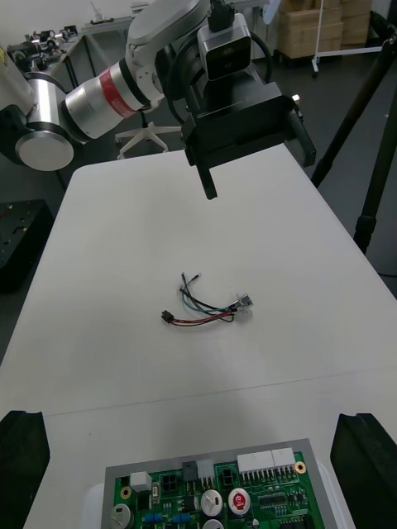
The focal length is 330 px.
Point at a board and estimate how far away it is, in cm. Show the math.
Pixel: (289, 497)
Endpoints: (114, 490), (313, 490)
Apparent span = 313 - 114 = 199 px
Actual span ≈ 17.3 cm
Distance = focal length · actual span / apparent span = 330 · 17.3 / 199 = 28.7 cm
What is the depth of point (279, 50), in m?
4.170
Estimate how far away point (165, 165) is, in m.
1.091
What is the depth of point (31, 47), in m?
2.706
